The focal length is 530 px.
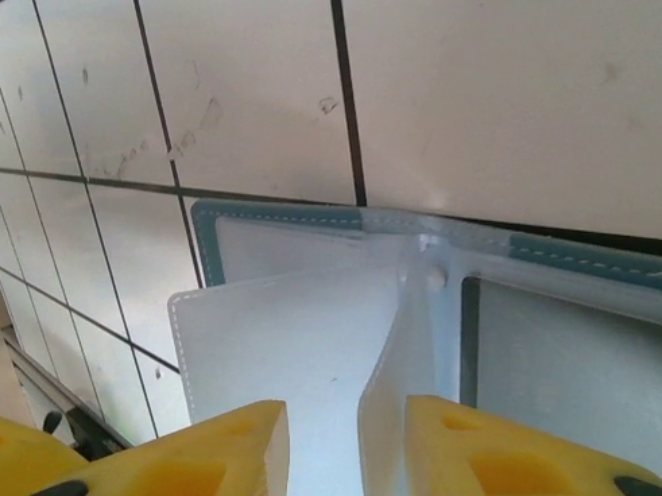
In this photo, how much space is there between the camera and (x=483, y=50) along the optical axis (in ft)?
0.355

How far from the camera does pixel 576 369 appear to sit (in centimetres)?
11.4

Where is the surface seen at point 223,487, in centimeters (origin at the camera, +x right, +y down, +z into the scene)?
(-1.3, 2.8, 6.3)

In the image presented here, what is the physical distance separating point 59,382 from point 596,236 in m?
0.507

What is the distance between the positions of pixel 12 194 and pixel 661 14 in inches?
16.81

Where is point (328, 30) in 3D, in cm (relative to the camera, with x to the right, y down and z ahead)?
(-0.1, -5.6, 13.5)

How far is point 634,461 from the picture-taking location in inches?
4.40

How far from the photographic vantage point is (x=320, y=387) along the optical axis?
0.172 m

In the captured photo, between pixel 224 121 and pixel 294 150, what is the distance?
0.114 feet

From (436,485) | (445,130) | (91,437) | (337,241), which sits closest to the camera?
(436,485)

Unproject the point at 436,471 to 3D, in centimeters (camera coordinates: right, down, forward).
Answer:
(1.3, 2.7, 6.6)

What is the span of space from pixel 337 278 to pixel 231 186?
56mm

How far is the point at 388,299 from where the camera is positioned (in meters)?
0.149

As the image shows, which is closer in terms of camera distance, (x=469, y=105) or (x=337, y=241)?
(x=469, y=105)

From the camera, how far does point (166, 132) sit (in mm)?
209

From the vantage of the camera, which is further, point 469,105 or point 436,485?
point 469,105

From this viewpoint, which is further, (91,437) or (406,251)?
(91,437)

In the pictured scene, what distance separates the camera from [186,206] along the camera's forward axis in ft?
0.712

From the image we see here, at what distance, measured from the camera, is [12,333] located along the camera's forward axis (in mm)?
588

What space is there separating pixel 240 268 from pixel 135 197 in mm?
79

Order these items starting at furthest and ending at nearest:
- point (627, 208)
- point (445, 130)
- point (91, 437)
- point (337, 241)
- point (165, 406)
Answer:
1. point (91, 437)
2. point (165, 406)
3. point (337, 241)
4. point (445, 130)
5. point (627, 208)

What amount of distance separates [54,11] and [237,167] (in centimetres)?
14.3

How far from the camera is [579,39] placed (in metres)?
0.095
